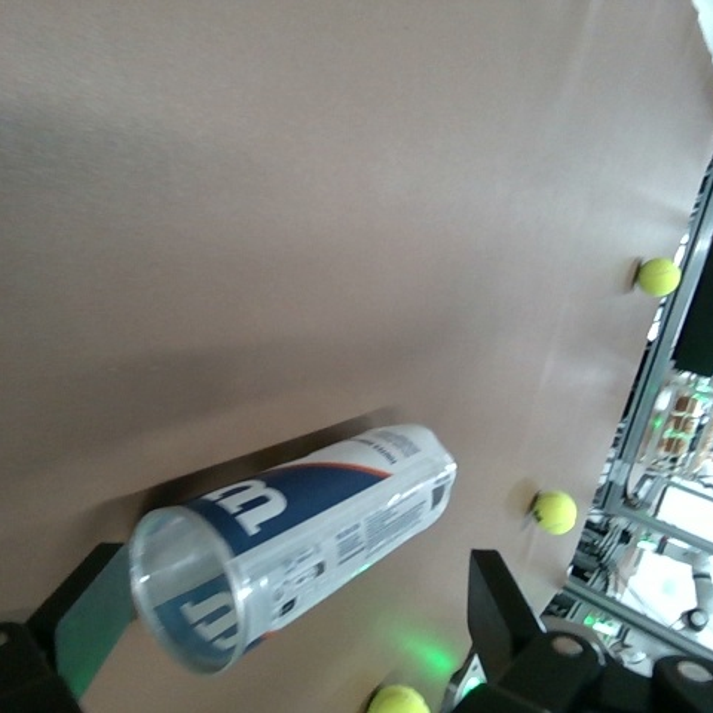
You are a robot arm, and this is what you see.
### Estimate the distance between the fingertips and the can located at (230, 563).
8.6 cm

